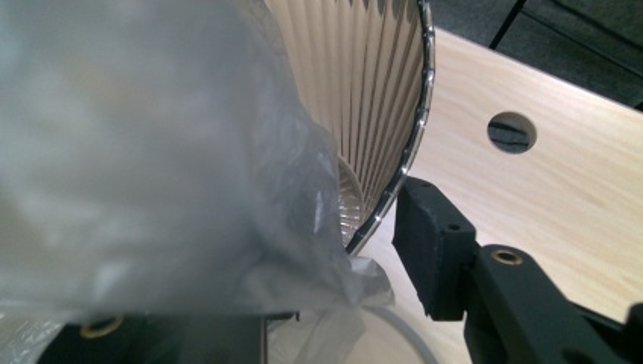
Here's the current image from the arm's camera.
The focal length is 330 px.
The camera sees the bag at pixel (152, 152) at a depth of 16.3 centimeters.
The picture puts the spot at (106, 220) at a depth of 13.8 centimeters.
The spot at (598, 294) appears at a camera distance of 29.5 centimeters.
